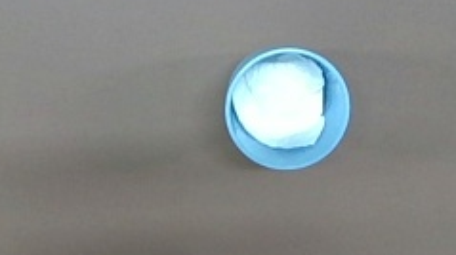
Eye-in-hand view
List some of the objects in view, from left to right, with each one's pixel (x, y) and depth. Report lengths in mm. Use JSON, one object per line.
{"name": "white lump", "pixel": [279, 101], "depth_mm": 544}
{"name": "small blue cup", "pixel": [338, 109], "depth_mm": 517}

